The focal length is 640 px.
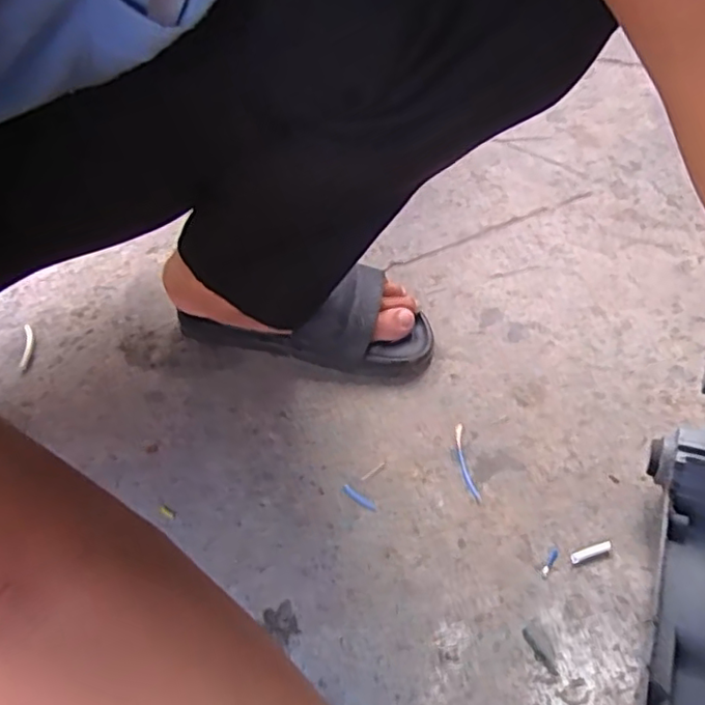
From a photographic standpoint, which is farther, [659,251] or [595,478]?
[659,251]

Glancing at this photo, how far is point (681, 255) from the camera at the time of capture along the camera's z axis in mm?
724

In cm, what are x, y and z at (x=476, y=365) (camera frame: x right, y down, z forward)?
(12.2, 1.3, 63.4)

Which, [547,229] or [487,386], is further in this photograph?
[547,229]

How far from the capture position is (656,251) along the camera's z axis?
28.69 inches

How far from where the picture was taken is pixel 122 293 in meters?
0.74

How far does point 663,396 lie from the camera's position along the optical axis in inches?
23.69

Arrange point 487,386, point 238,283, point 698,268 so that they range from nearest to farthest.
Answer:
point 238,283
point 487,386
point 698,268

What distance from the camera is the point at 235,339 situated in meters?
0.68

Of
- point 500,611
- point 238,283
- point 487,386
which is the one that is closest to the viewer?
point 500,611

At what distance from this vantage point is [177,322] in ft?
2.27

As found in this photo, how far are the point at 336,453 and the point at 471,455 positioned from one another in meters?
0.12

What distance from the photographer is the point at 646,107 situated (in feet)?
3.01

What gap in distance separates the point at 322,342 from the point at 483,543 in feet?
0.77

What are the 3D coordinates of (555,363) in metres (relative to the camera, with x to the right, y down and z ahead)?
(0.199, 0.011, 0.632)

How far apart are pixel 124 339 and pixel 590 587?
0.51 m

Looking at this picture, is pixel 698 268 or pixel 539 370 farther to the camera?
pixel 698 268

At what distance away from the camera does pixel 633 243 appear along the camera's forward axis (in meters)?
0.74

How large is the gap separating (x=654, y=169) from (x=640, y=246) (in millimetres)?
159

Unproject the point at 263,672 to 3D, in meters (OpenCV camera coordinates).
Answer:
(-0.031, 0.113, 0.227)

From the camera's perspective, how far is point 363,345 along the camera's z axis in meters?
0.61

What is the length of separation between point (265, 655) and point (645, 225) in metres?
0.70

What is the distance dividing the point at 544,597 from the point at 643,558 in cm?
8.6
